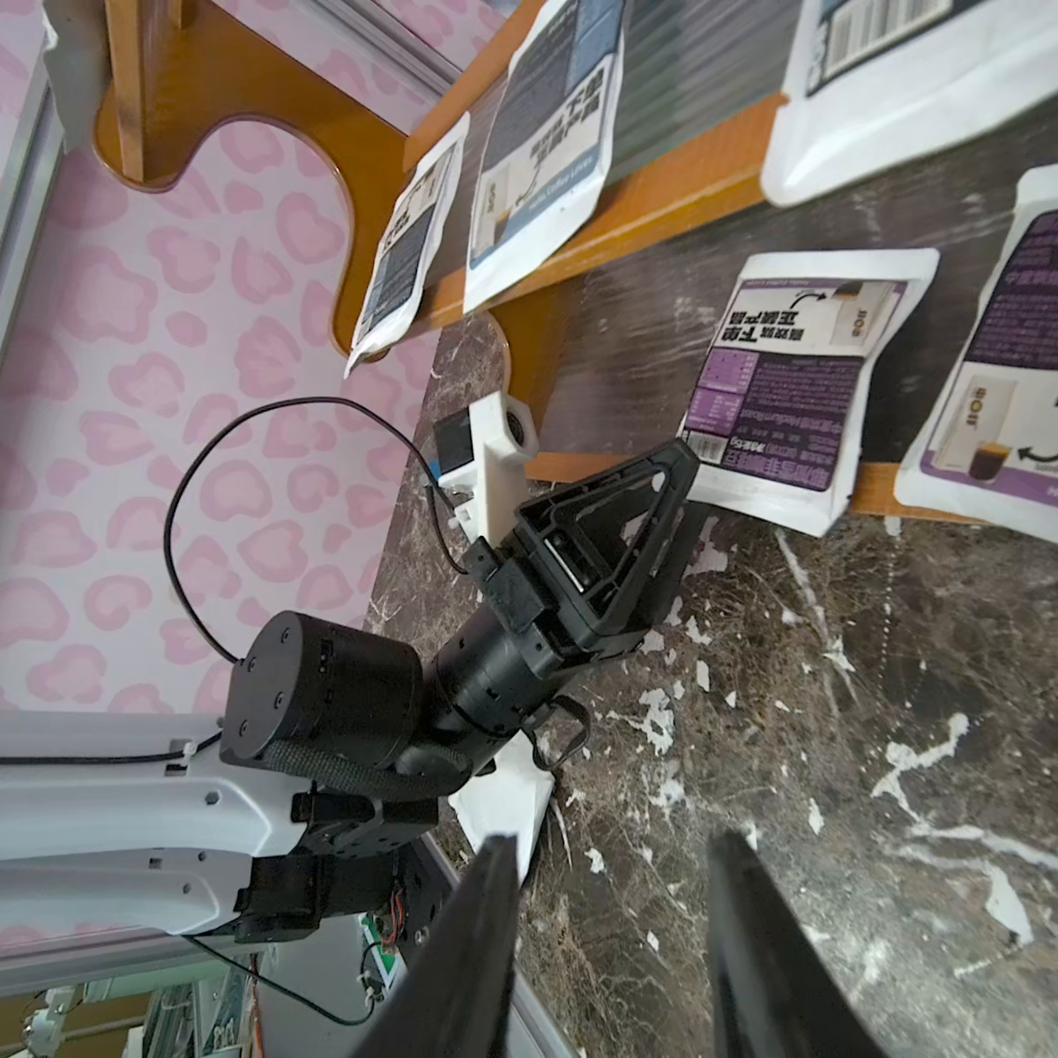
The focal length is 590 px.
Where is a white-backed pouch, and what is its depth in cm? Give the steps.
Location: (816, 310)
Edges: (746, 512), (844, 251)
Size in pixels = sqrt((844 - 746)**2 + (512 - 251)**2) = 279 px
Physical size ~ 12.0 cm
Depth = focal length * physical size / size in pixels = 590 * 12.0 / 279 = 25.4 cm
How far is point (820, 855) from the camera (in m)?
0.250
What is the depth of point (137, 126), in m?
0.281
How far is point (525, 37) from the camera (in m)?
0.283
